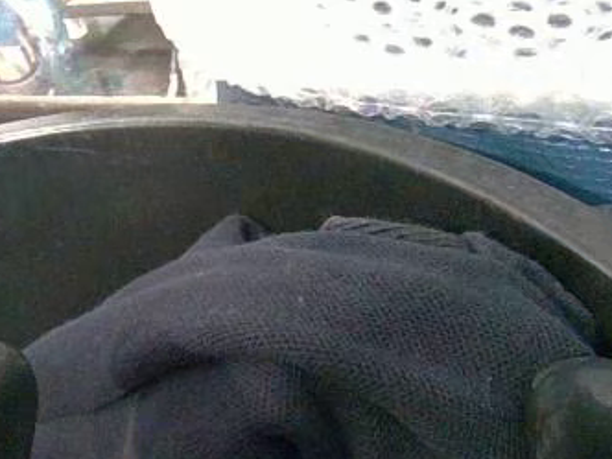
<question>Depth comparison between the dark sweater at (321, 395) and pixel (347, 24): which is farther?</question>
<answer>pixel (347, 24)</answer>
<question>Depth comparison between pixel (288, 432) and pixel (587, 157): which is farther?</question>
<answer>pixel (587, 157)</answer>
<question>Depth comparison between pixel (334, 168) and pixel (34, 397): which is farther?</question>
<answer>pixel (334, 168)</answer>
<question>The dark sweater at (321, 395) to pixel (587, 157), how far in metres? Round it.</question>
<answer>approx. 0.10 m</answer>
<question>Checking: how far is pixel (238, 456) from my camera right now in metres? Round it.</question>
<answer>approx. 0.11 m</answer>
<question>How far is pixel (465, 251) from where the picture was taken in metres? Round it.</question>
<answer>approx. 0.13 m</answer>
